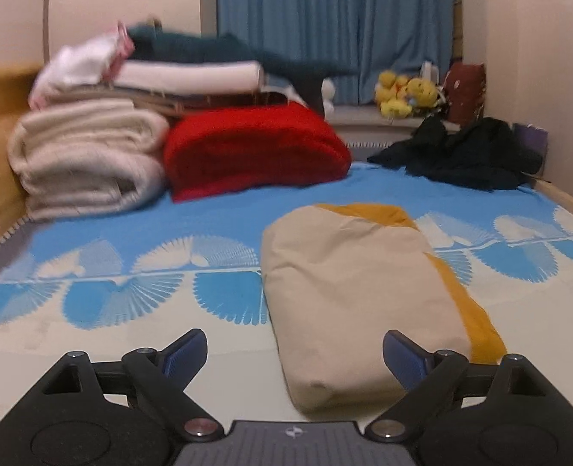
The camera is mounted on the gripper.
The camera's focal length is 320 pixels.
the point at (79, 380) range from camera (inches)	3
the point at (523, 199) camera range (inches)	37
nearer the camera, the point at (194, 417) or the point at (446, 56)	point at (194, 417)
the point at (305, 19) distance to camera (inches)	72
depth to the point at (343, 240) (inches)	21
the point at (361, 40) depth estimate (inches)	75
